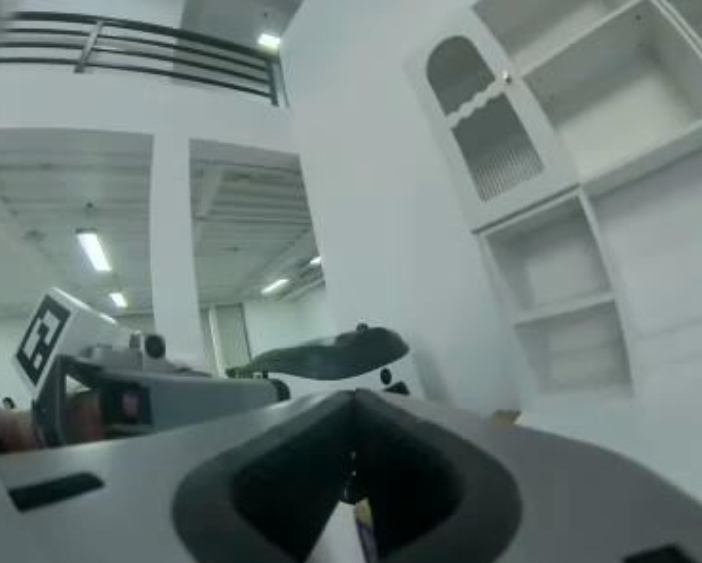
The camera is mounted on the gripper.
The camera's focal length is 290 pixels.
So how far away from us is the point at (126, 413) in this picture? 12.6 cm
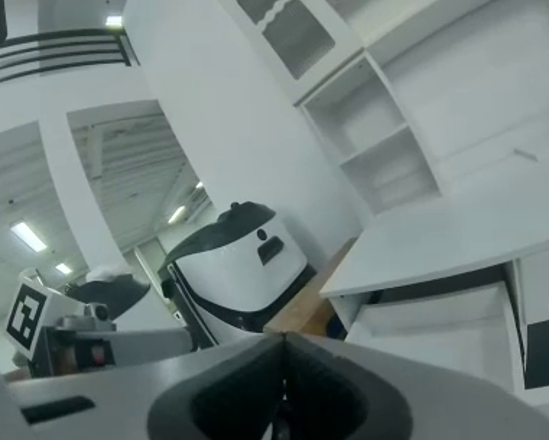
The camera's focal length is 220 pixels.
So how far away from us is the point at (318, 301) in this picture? 61.8 cm
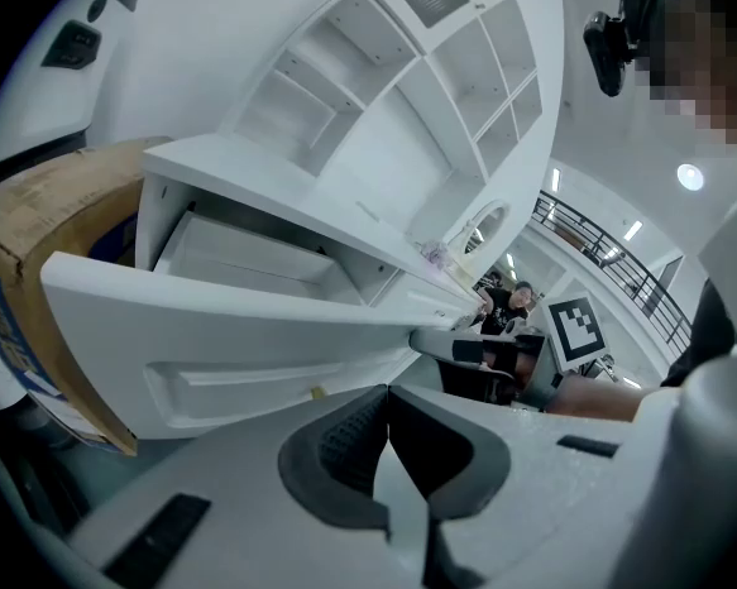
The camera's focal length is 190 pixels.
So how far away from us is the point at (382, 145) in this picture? 69.8 cm
